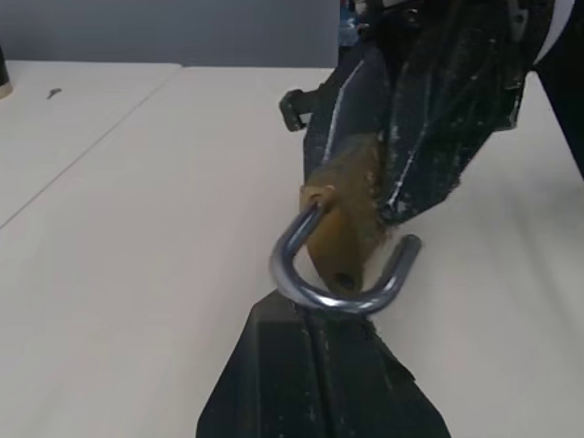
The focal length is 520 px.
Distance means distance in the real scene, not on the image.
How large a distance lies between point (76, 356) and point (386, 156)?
7.30 inches

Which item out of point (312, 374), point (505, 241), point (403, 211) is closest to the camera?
point (312, 374)

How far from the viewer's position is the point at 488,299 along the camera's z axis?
0.260 m

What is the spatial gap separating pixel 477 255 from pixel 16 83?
519 millimetres

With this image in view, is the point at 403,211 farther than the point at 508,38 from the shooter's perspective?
No

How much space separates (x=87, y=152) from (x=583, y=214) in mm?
357

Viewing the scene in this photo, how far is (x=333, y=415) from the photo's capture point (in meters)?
0.062

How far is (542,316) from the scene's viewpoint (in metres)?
0.251

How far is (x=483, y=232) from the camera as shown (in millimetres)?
306

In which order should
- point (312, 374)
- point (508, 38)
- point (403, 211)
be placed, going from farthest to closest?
point (508, 38)
point (403, 211)
point (312, 374)

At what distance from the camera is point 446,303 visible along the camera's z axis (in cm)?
25.7

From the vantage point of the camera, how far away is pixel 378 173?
106 mm

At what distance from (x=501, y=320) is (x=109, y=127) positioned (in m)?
0.357

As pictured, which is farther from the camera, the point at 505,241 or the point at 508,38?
the point at 505,241

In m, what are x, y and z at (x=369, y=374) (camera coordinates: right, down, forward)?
(0.010, 0.021, 0.068)

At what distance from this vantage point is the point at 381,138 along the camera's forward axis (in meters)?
0.115

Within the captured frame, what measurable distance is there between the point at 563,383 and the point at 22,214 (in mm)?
325

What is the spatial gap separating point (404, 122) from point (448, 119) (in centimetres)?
1.2

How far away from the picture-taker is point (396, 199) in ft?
0.336

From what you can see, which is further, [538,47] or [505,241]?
[505,241]

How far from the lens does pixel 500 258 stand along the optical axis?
287 millimetres

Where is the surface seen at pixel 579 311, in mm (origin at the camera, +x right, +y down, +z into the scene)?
(139, 45, 255)

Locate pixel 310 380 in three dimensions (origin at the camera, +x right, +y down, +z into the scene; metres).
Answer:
(0.002, 0.021, 0.066)
